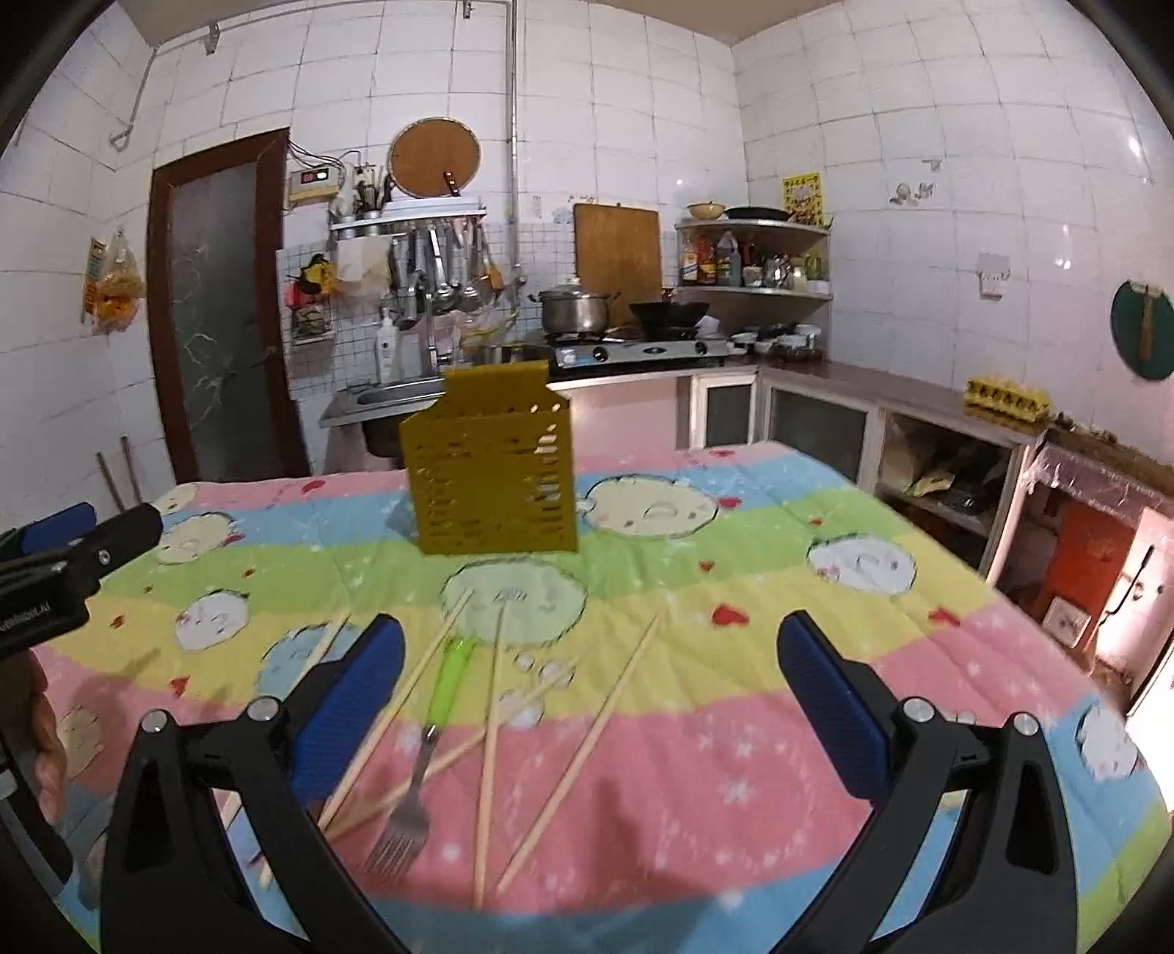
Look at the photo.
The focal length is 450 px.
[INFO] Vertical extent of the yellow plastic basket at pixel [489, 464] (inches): 6
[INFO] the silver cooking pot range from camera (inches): 57
